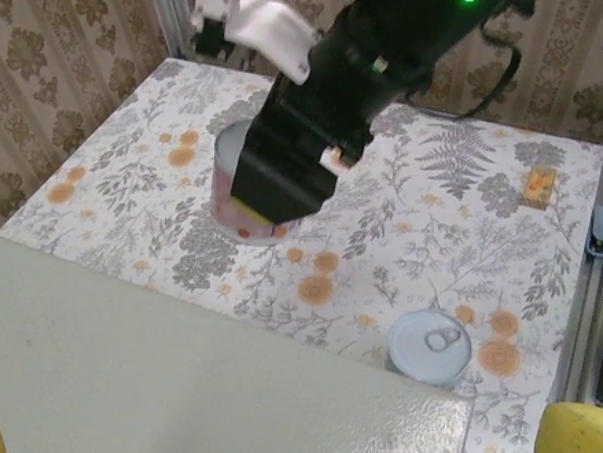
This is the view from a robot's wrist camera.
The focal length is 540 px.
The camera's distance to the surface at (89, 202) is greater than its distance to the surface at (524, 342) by 7.0 inches.
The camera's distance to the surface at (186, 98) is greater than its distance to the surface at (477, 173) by 6.2 inches.
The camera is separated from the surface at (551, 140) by 29.0 inches.
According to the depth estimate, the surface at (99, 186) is 29.7 inches from the camera.
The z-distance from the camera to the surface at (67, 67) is 30.5 inches.
